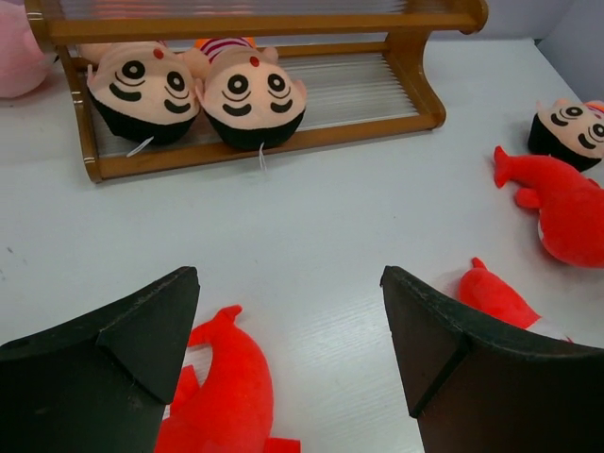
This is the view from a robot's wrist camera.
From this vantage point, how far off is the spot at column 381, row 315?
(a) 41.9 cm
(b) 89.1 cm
a
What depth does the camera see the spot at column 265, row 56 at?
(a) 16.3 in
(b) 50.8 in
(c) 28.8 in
a
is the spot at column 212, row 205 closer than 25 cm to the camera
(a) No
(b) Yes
a
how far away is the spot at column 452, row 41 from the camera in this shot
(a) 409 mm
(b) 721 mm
b
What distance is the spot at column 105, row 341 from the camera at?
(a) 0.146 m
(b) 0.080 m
b
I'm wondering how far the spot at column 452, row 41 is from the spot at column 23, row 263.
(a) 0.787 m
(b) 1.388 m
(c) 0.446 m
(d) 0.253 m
a
